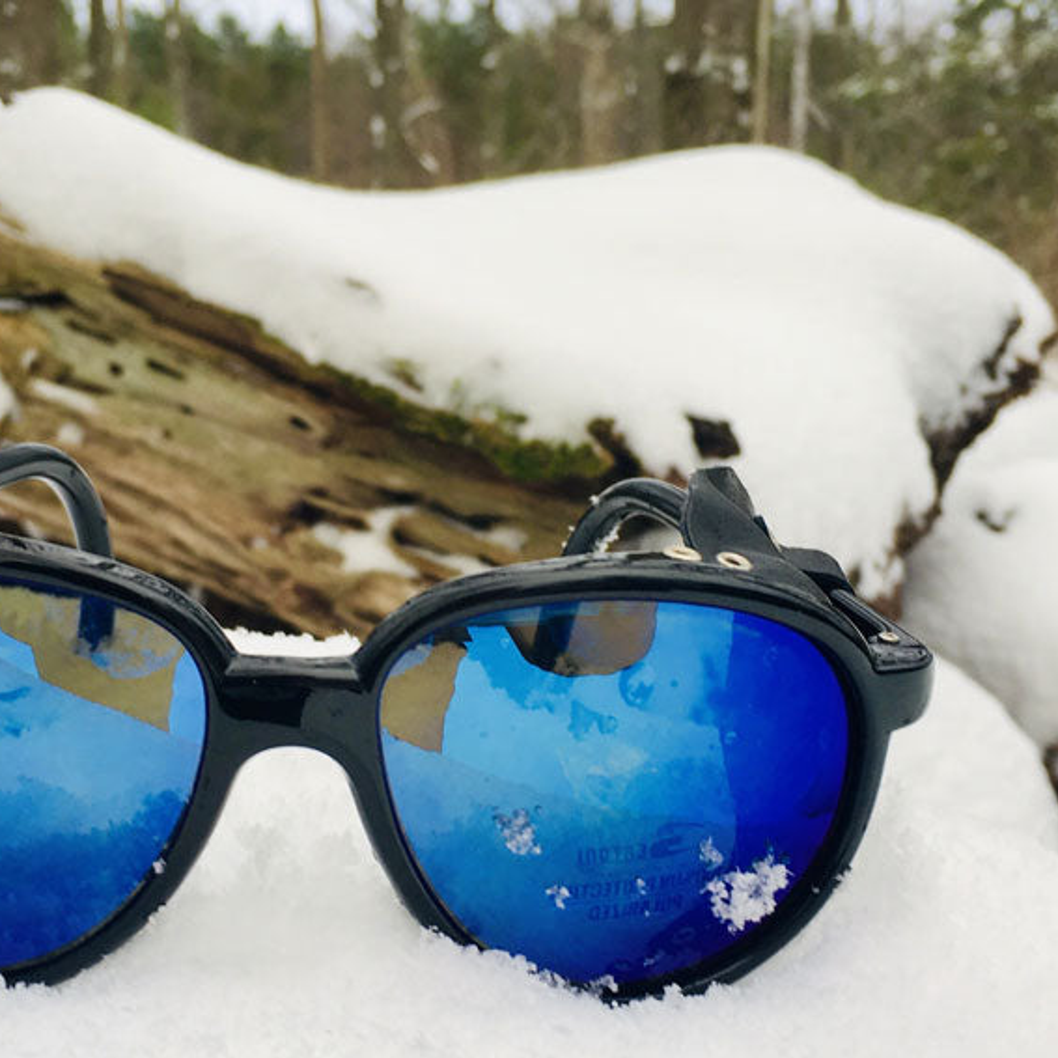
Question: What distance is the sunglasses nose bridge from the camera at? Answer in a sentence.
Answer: The sunglasses nose bridge lies at roughly 153 mm from the camera.

